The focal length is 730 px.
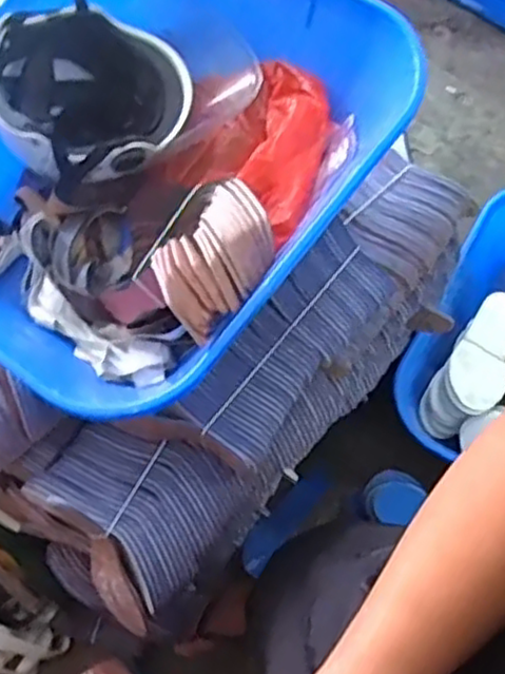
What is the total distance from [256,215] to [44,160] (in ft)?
0.868

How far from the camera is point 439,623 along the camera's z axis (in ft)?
1.219

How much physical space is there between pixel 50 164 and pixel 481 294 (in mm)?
916

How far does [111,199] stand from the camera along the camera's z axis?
95.7 cm

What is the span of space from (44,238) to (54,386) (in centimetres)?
25.8

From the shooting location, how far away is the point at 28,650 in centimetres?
123.3

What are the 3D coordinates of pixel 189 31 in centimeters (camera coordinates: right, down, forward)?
(-8.7, -41.9, 101.4)

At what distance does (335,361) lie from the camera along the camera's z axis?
97.8cm

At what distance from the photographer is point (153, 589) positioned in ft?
2.917

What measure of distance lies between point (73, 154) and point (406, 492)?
29.69 inches

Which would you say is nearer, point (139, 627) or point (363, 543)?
point (363, 543)

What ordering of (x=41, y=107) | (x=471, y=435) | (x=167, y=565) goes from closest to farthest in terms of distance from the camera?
1. (x=167, y=565)
2. (x=41, y=107)
3. (x=471, y=435)

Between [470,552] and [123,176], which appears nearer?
[470,552]

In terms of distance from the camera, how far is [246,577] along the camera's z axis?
4.301ft

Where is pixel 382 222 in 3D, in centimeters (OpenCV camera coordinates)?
(18.7, -16.6, 107.5)

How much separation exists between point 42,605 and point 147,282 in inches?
27.13

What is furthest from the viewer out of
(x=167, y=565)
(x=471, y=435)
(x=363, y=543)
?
(x=471, y=435)

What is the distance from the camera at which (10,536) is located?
1132 mm

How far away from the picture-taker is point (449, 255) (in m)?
1.169

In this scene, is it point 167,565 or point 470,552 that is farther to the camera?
point 167,565

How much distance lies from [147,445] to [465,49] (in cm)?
139.6

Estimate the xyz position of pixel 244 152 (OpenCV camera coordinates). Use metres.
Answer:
(-0.012, -0.241, 0.964)

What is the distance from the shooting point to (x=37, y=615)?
123.1cm
